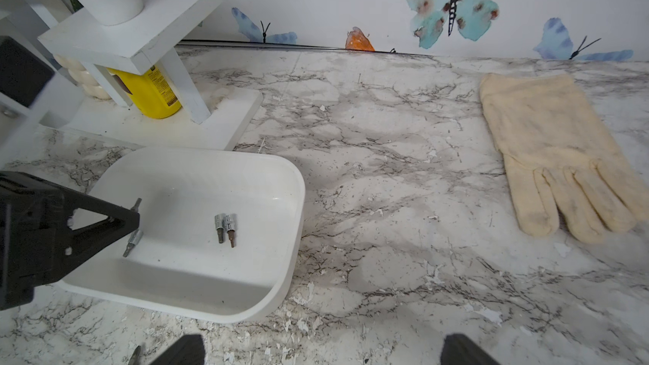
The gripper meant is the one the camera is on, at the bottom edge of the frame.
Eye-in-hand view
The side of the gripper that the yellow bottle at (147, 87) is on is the left.
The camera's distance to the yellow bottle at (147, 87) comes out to 35.9 centimetres.
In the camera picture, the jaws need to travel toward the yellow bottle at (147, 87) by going up.
